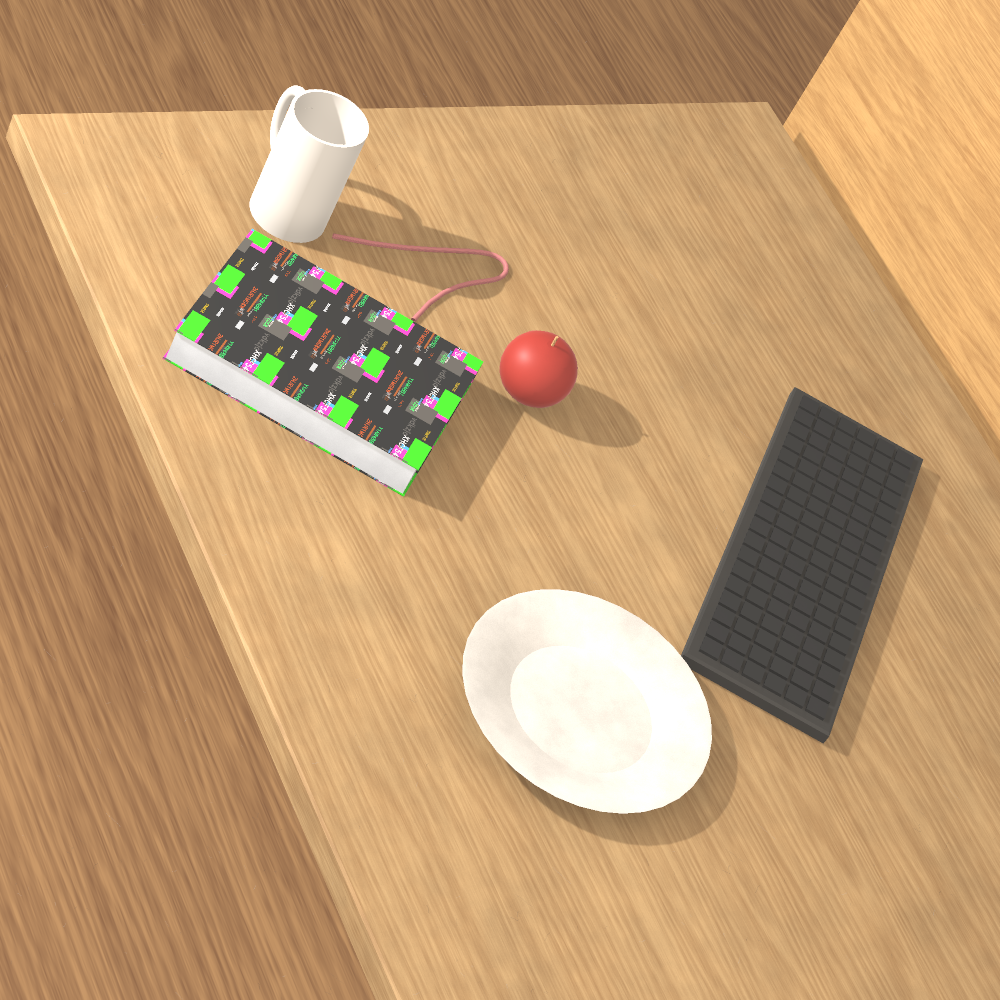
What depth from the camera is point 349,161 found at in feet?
6.769

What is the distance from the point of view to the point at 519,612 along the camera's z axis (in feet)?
6.315

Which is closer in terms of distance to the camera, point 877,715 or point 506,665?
point 506,665

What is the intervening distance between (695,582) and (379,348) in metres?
0.315

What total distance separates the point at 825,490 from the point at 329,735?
1.812ft

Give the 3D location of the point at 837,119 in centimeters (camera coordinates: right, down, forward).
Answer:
(33.3, -37.5, 250.3)

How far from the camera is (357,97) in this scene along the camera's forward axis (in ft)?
12.204

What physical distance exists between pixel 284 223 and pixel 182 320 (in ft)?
0.590

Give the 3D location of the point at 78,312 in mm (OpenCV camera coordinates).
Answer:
(-536, -239, 3230)

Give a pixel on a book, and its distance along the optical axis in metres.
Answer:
(324, 361), 1.990 metres

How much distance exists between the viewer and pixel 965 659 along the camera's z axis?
2101mm

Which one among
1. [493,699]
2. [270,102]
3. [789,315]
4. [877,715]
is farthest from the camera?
[270,102]

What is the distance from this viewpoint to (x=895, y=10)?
2417mm

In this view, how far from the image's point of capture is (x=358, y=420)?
6.441 ft

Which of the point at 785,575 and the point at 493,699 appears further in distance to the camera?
the point at 785,575

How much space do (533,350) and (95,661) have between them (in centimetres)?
101.2

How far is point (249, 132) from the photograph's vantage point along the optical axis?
2.184 metres

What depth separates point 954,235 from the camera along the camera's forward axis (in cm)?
237.9
